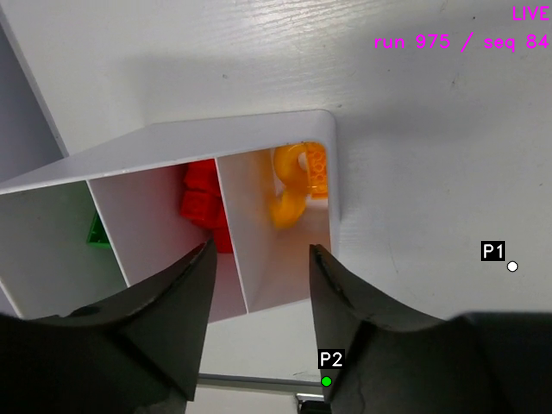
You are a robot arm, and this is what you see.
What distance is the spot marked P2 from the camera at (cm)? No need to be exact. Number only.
10

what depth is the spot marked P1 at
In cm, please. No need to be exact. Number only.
24

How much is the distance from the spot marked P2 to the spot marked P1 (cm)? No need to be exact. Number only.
21

